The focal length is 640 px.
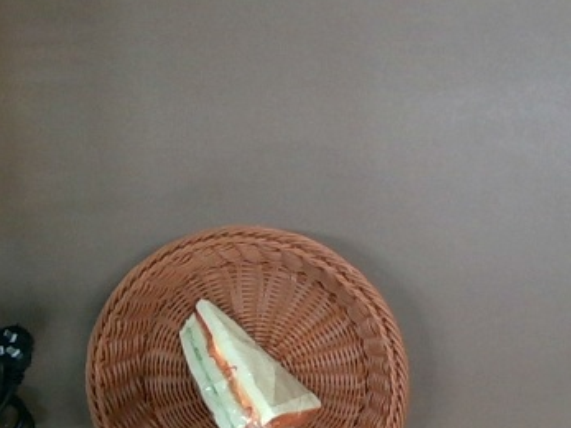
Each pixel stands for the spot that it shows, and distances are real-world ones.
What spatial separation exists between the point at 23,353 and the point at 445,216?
1.382 feet

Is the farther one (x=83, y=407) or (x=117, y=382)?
(x=83, y=407)

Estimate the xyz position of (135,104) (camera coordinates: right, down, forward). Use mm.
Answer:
(-136, -99, 630)

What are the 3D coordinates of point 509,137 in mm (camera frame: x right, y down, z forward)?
(212, -73, 595)

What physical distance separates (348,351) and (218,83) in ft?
0.919

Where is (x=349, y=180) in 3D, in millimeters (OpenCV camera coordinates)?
(62, -31, 613)

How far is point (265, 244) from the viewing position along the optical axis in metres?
0.576

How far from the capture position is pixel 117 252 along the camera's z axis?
0.640 metres

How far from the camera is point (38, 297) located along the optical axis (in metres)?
0.650

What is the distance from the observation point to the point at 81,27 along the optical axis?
63.2 cm

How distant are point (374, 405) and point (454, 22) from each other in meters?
0.367

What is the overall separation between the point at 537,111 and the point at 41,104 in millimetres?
462

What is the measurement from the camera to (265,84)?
2.024 feet

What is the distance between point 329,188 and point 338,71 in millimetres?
108

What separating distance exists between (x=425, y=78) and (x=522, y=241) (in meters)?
0.181

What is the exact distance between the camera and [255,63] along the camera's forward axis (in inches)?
24.29

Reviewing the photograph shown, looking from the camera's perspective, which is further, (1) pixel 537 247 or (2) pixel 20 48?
(2) pixel 20 48

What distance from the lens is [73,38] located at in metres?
0.633

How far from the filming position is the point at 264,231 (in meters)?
0.571

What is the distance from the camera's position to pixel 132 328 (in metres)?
0.614

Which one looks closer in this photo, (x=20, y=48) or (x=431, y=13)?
(x=431, y=13)
